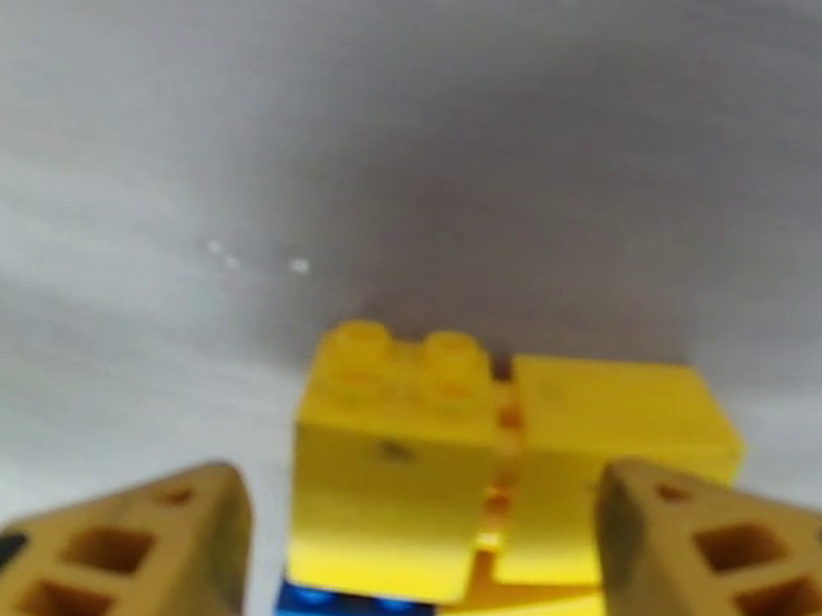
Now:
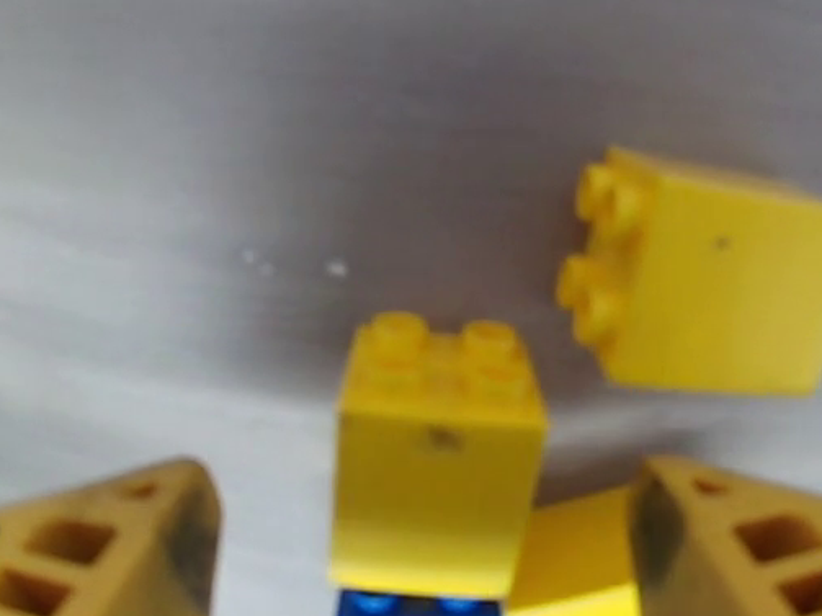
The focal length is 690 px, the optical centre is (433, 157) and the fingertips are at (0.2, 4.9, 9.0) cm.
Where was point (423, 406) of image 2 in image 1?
[380, 419]
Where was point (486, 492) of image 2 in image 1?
[436, 505]
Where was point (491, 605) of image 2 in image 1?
[426, 607]
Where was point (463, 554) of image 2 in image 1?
[411, 560]
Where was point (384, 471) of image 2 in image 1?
[338, 479]
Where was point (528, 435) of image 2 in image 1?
[480, 453]
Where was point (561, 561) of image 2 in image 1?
[503, 572]
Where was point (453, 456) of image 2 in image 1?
[406, 468]
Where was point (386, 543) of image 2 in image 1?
[337, 545]
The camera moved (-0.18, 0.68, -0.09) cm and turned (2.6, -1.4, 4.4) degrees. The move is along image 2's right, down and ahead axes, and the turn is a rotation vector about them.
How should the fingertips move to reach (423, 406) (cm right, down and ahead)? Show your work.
Same point in image 1: (380, 419)
Lens distortion: small
With the camera's turn undone = (380, 419) rotated by (-2.6, 1.4, -4.4) degrees = (418, 458)
Shift in y = 458 − 406 = 52 px
Pixels from centre = 458 − 157 = 301 px
Depth = (focal length × move down − pixels from centre × move ahead) / shift = (690 × 0.68 − 301 × (-0.09)) / 52 = (469.2 − (-27.09)) / 52 = 496.29 / 52 = 9.5 cm
Right of the camera ≈ -0.1 cm
Down from the camera ≈ 3.6 cm
Offset = (right, down, depth) − fingertips = (-0.1, 3.6, 9.5) − (0.2, 4.9, 9.0) = (-0.3, -1.3, 0.5) cm
Between the fingers? maybe
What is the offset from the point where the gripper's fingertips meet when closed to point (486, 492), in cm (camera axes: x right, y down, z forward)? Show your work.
Same point in image 1: (436, 505)
Lens distortion: small
With the camera's turn undone = (436, 505) rotated by (-2.6, 1.4, -4.4) degrees = (482, 544)
Shift in y = 544 − 492 = 52 px
Pixels from centre = 544 − 157 = 387 px
Depth = (focal length × move down − pixels from centre × move ahead) / shift = (690 × 0.68 − 387 × (-0.09)) / 52 = (469.2 − (-34.83)) / 52 = 504.03 / 52 = 9.7 cm
Right of the camera ≈ 0.8 cm
Down from the camera ≈ 5.2 cm
Offset = (right, down, depth) − fingertips = (0.8, 5.2, 9.7) − (0.2, 4.9, 9.0) = (0.6, 0.3, 0.7) cm
Between the fingers? yes
